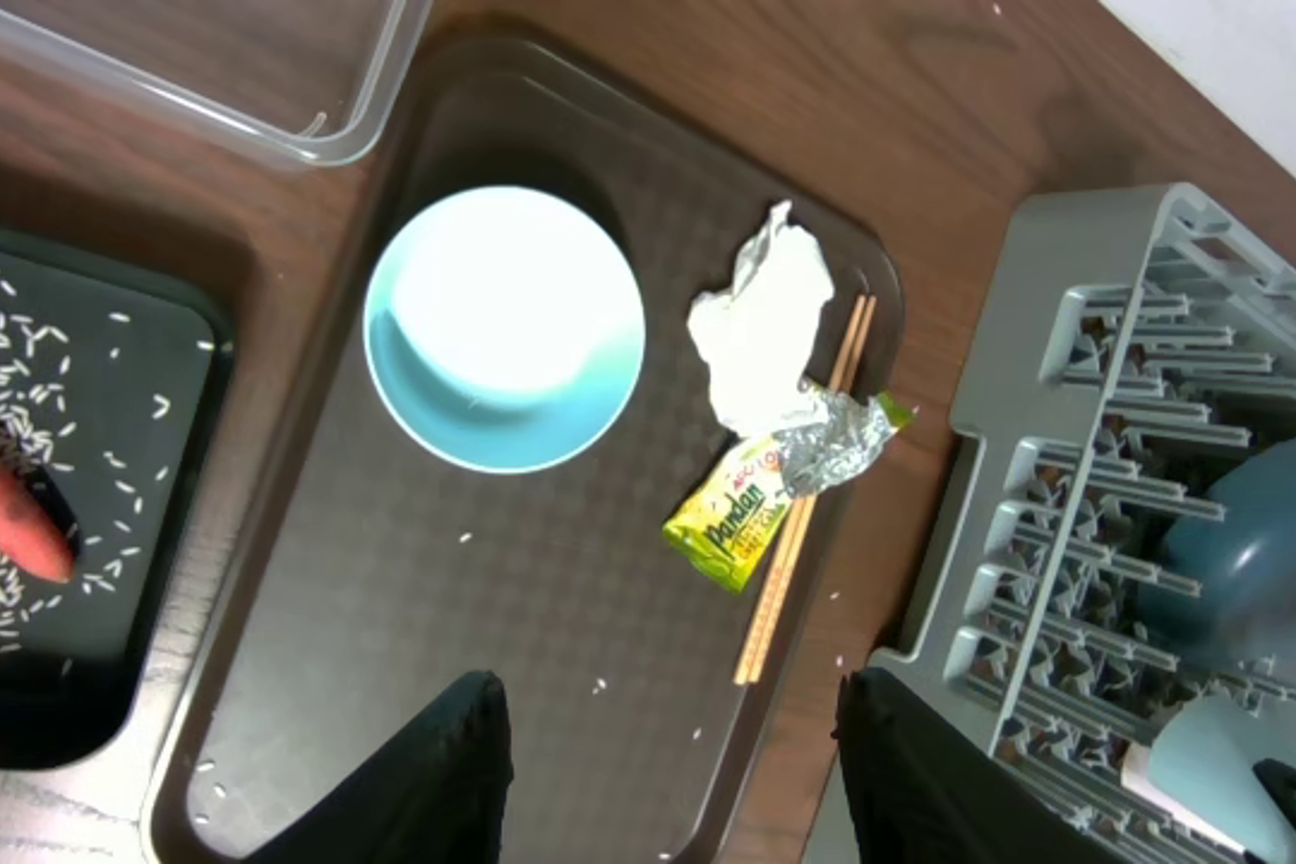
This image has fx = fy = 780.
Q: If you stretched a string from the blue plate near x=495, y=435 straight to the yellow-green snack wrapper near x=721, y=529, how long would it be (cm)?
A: 14.1 cm
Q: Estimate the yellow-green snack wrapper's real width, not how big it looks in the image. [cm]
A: 7.2 cm
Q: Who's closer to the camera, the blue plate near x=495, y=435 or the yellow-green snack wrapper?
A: the blue plate
